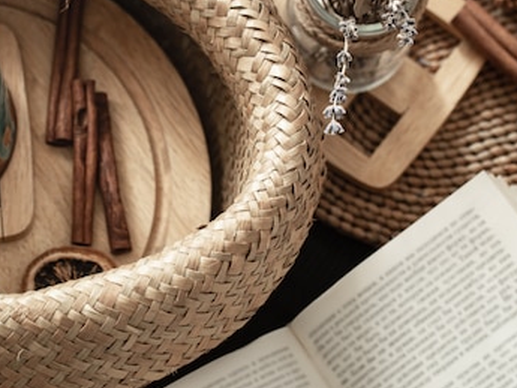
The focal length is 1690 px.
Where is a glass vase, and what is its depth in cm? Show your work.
Position in the image: (330, 41)
Endpoints: (285, 12), (397, 69)
Size in pixels = sqrt((397 - 285)**2 + (69 - 12)**2) = 126 px
Real size ~ 6.7 cm
Depth = focal length * real size / size in pixels = 1690 * 6.7 / 126 = 89.9 cm
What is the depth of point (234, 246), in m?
0.817
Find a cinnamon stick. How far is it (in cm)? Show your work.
Position in the image: (84, 159)
Endpoints: (83, 243), (86, 80)
Size in pixels = sqrt((86 - 83)**2 + (243 - 80)**2) = 163 px
Real size ~ 8.6 cm
Depth = focal length * real size / size in pixels = 1690 * 8.6 / 163 = 89.2 cm
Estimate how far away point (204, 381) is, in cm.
90.5
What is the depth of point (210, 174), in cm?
91.4
